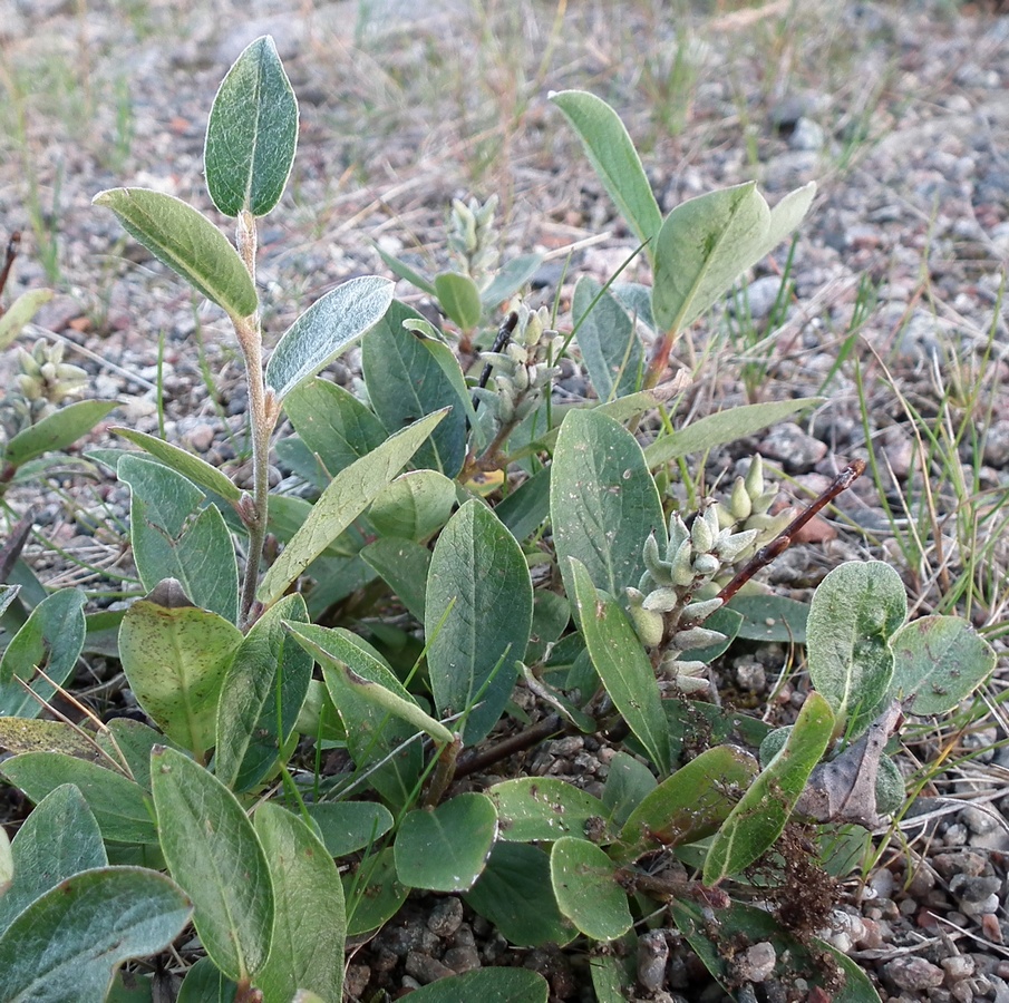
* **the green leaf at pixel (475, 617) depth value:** 0.27 m
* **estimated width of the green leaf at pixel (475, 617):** 0.02 m
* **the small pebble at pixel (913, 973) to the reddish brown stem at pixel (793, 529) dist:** 0.08 m
